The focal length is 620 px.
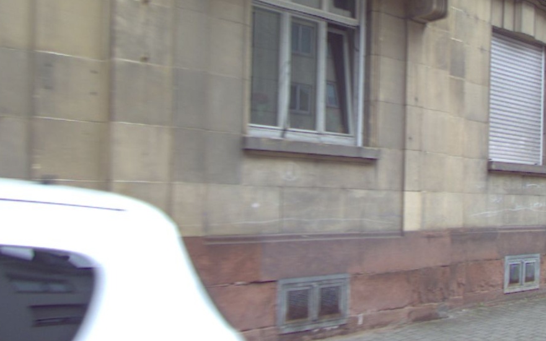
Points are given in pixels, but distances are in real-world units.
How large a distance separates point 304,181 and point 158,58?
1.73 meters

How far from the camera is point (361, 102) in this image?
644 cm

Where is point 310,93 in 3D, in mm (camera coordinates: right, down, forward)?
(398, -765, 6407)

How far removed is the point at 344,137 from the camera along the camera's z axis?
6.35 meters

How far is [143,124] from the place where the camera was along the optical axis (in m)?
4.85

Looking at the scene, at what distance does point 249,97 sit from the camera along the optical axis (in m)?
5.45

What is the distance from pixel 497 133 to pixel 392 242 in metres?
2.83

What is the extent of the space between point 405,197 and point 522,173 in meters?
2.66

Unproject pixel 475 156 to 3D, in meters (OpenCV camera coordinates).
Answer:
(2.58, -0.17, 7.70)

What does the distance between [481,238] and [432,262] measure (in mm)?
1289

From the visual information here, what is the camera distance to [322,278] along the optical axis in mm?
5822

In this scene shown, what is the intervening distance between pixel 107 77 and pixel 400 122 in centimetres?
315

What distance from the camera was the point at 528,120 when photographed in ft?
28.4

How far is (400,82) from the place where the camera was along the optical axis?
21.5 feet

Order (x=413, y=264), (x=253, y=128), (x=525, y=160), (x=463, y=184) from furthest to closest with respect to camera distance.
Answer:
(x=525, y=160) → (x=463, y=184) → (x=413, y=264) → (x=253, y=128)

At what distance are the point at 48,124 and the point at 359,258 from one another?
3166mm

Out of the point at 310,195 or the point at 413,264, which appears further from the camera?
the point at 413,264

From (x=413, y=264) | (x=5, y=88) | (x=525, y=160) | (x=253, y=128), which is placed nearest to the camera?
(x=5, y=88)

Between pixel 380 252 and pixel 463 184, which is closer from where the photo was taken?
pixel 380 252

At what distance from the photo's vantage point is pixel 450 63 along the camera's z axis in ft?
24.2

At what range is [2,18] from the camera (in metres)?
4.52

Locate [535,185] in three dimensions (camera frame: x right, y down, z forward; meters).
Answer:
(3.73, 0.20, 8.51)

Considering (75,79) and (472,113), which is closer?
(75,79)
